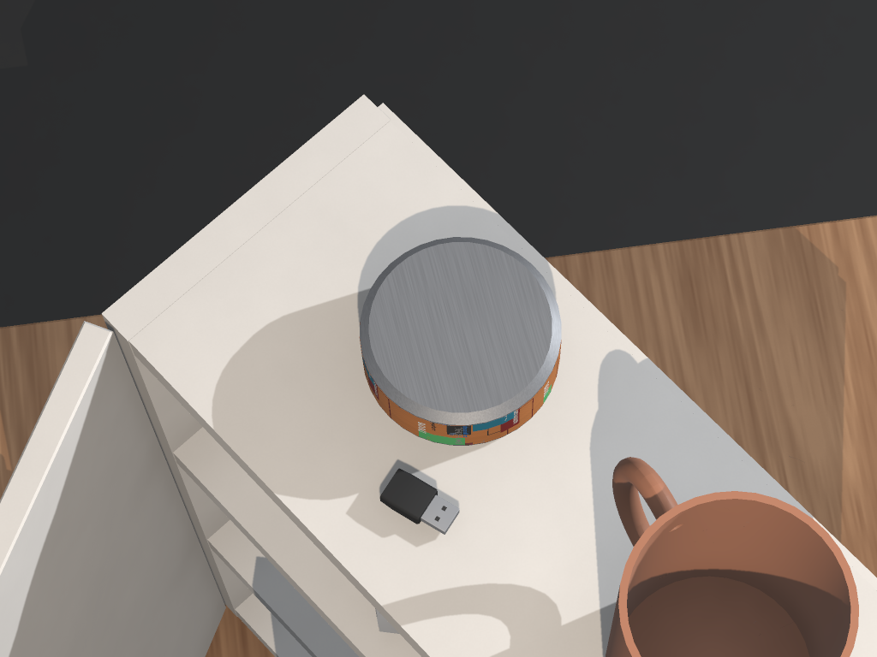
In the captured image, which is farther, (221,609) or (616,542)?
(221,609)

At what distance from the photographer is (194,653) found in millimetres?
1431

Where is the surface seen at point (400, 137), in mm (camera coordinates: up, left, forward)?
(86, 17, 1059)

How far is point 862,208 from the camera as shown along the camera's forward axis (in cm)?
240.1

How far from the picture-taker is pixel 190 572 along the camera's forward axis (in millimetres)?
1343

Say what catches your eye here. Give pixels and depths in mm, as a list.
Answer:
- can [461,340]: 985 mm

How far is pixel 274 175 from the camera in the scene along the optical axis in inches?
41.43

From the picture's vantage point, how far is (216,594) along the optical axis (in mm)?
1433

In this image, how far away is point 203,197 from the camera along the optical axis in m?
2.419

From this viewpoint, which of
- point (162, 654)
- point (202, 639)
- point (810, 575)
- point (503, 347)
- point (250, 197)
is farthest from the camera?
point (202, 639)

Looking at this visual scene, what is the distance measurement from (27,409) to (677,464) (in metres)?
0.644

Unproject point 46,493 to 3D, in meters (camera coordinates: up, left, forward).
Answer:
(-0.071, 0.168, 1.014)

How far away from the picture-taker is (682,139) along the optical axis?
7.981ft

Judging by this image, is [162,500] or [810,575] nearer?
[810,575]

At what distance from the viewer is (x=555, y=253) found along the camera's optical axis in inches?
94.05

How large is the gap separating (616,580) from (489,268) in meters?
0.141

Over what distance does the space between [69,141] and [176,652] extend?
1154 mm

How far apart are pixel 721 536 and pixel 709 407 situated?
60.2 centimetres
